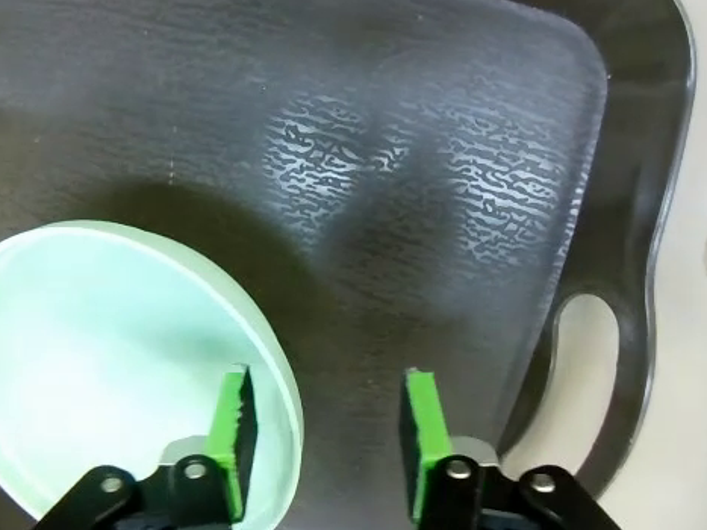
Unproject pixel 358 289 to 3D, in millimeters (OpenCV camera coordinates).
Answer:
(2, 8, 181)

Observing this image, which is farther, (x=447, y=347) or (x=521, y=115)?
(x=447, y=347)

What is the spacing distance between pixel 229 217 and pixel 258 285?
0.081ft

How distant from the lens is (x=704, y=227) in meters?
0.172

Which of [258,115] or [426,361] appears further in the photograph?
[426,361]

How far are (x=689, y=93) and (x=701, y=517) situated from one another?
0.655 ft

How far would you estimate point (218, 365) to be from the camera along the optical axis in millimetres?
159

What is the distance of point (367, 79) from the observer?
0.161 metres

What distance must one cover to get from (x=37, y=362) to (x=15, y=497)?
51 mm

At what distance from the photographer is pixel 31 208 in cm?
17.8

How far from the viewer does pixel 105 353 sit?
0.157 m

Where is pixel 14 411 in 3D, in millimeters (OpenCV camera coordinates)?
(-108, 48, 150)

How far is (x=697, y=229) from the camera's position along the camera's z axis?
0.172m

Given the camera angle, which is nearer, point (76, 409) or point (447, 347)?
point (76, 409)

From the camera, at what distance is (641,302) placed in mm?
151

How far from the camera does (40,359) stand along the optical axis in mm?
151

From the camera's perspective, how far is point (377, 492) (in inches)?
8.09

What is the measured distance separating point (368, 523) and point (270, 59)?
0.588ft

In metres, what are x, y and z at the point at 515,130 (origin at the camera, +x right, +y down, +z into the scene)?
(0.051, -0.041, 0.164)

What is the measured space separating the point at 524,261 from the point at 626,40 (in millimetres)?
78

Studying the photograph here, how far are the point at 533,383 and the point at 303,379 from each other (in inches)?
3.21
